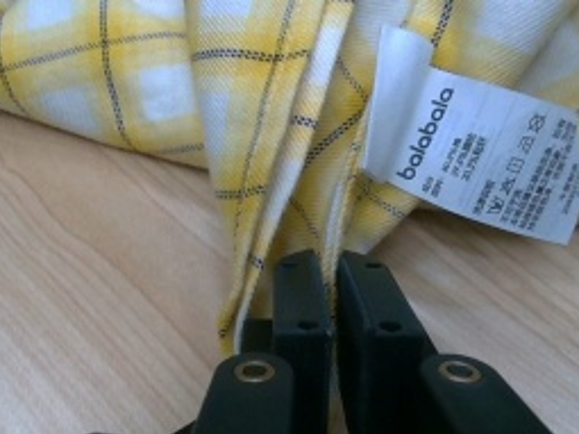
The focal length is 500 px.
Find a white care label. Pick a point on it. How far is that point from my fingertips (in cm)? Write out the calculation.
Where the fingertips would meet: pixel (315, 301), depth ~ 11.2 cm
White care label: pixel (480, 142), depth ~ 11.2 cm
Ahead = object depth - fingertip depth = 11.2 - 11.2 = 0.0 cm
Right of the fingertips ~ 3.8 cm
Down from the fingertips ~ -3.6 cm
Distance = sqrt(ahead**2 + right**2 + down**2) = sqrt(0.0**2 + 3.8**2 + (-3.6)**2) = 5.2 cm
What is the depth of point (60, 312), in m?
0.12
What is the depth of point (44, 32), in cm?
13.2
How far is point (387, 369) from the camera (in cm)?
7.4
